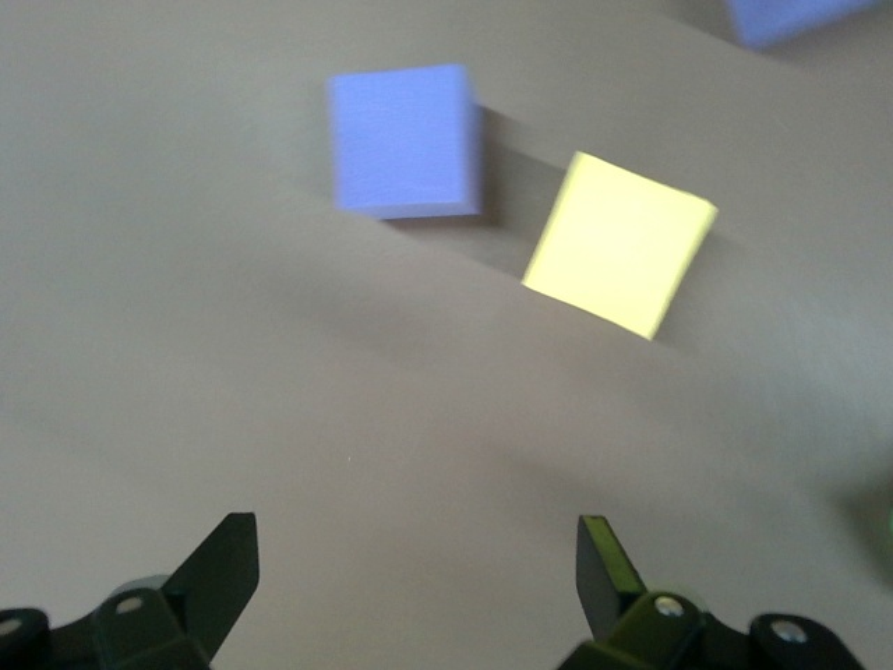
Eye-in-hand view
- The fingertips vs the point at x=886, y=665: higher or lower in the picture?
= higher
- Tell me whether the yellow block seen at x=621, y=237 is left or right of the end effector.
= right
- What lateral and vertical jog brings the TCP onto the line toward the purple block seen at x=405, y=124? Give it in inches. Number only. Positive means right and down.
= (-0.4, -6.0)
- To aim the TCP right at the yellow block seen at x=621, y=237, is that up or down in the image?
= up
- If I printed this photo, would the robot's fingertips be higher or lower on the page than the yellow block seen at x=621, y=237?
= lower
